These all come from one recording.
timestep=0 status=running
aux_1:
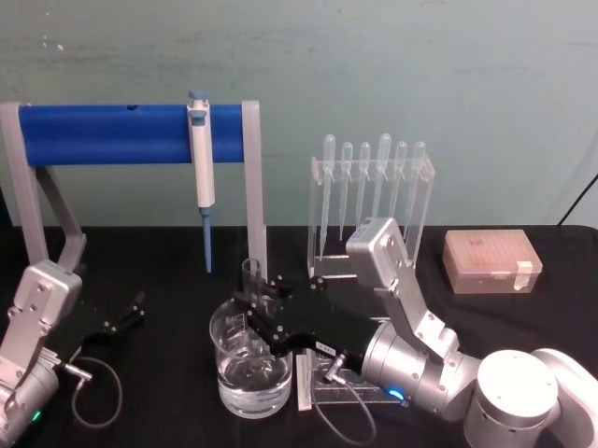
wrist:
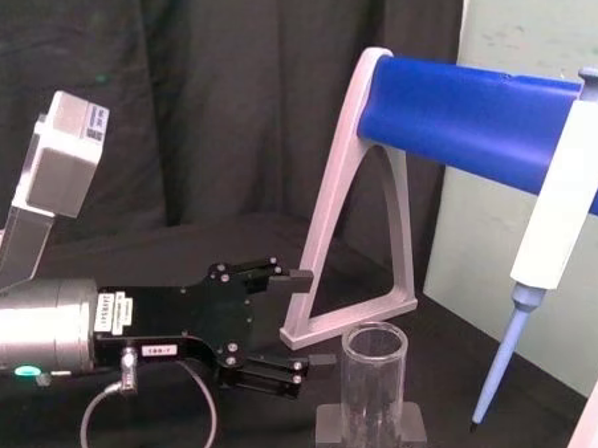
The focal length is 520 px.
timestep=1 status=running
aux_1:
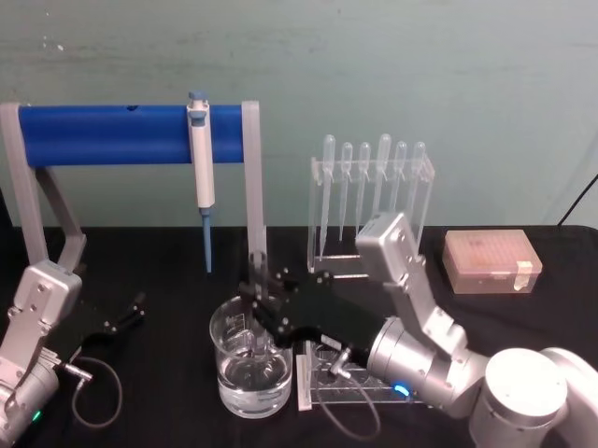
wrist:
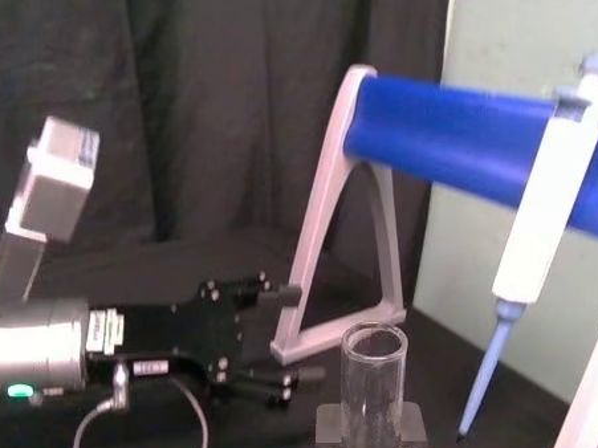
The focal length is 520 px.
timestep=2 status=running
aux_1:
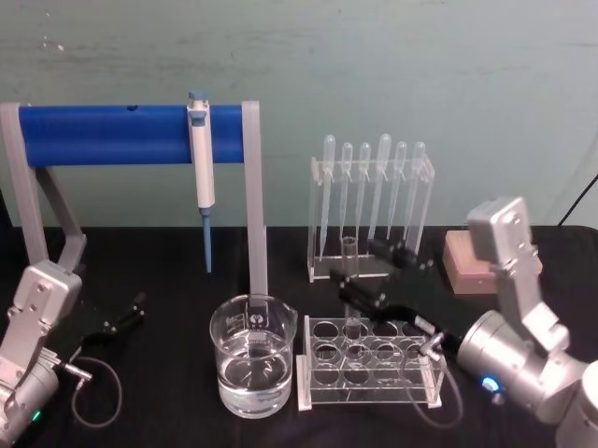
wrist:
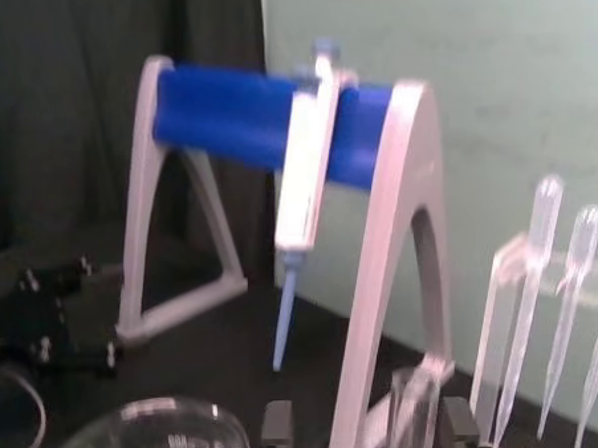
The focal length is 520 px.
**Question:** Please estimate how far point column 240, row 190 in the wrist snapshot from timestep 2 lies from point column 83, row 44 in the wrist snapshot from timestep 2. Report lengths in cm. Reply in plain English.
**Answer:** The vector from point column 240, row 190 in the wrist snapshot from timestep 2 to point column 83, row 44 in the wrist snapshot from timestep 2 has a length of 37.3 centimeters.

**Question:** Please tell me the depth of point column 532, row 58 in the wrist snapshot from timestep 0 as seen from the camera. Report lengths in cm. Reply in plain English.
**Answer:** From where the picture was taken, point column 532, row 58 in the wrist snapshot from timestep 0 is about 76.6 centimeters away.

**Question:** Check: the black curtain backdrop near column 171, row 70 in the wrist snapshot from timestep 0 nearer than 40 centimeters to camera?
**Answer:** No

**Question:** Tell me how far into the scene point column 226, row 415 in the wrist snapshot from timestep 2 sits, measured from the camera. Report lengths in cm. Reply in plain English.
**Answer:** The picture puts point column 226, row 415 in the wrist snapshot from timestep 2 at a depth of 28.4 centimeters.

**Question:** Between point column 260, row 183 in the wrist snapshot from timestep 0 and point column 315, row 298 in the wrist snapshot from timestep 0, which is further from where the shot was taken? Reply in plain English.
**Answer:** Between point column 315, row 298 in the wrist snapshot from timestep 0 and point column 260, row 183 in the wrist snapshot from timestep 0, the object deeper in the scene is point column 260, row 183 in the wrist snapshot from timestep 0.

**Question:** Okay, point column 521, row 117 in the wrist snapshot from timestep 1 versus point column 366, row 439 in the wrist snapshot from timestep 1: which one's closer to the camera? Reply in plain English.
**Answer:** Between point column 366, row 439 in the wrist snapshot from timestep 1 and point column 521, row 117 in the wrist snapshot from timestep 1, the nearer to the camera turns out to be point column 366, row 439 in the wrist snapshot from timestep 1.

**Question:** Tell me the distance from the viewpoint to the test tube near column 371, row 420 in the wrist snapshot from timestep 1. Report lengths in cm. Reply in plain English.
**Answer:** The estimated depth of the test tube near column 371, row 420 in the wrist snapshot from timestep 1 from the camera is 13.4 centimeters.

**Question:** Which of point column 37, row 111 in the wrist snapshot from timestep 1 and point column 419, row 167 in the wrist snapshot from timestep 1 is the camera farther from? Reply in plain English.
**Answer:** Between point column 37, row 111 in the wrist snapshot from timestep 1 and point column 419, row 167 in the wrist snapshot from timestep 1, the greater distance from the camera belongs to point column 37, row 111 in the wrist snapshot from timestep 1.

